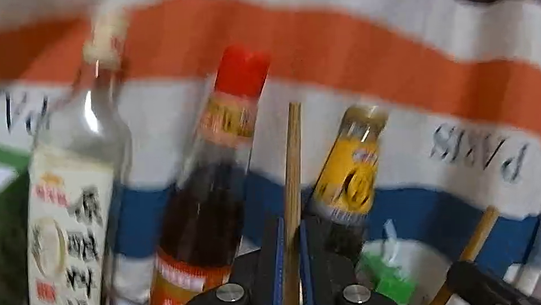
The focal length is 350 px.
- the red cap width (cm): 3.3
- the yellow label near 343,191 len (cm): 6.4
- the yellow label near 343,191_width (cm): 4.4
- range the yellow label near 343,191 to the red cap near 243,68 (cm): 11.6
